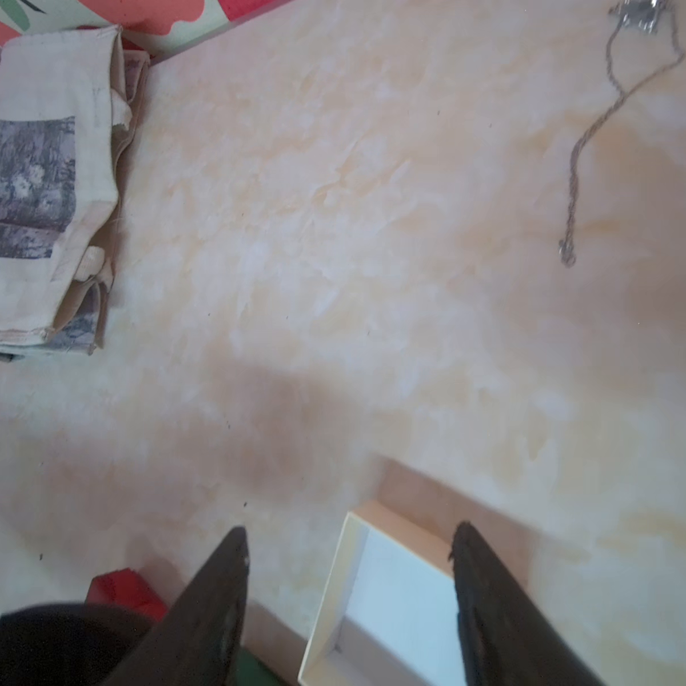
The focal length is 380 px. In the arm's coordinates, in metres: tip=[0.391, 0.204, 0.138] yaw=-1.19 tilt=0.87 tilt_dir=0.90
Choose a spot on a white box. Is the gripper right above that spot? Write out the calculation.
White box: at (385, 637)
Where the gripper would land: (471, 495)
Gap right in the image ~ -0.051 m
Gap up in the image ~ -0.071 m
Image right, in the arm's axes = (cos(yaw), sin(yaw)) = (cos(-1.19), sin(-1.19)) = (0.372, -0.928)
Image up, in the arm's axes = (-sin(yaw), cos(yaw)) = (0.928, 0.372)
Move = gap right * image right + gap up * image up = -0.051 * (0.372, -0.928) + (-0.071) * (0.928, 0.372) = (-0.085, 0.021) m
Goal = tip + move = (0.391, 0.204) + (-0.085, 0.021) = (0.306, 0.225) m
Distance to move = sqrt((-0.085)**2 + 0.021**2) = 0.088 m
Lined up (within 0.02 m)? 0.088 >= 0.02, so no
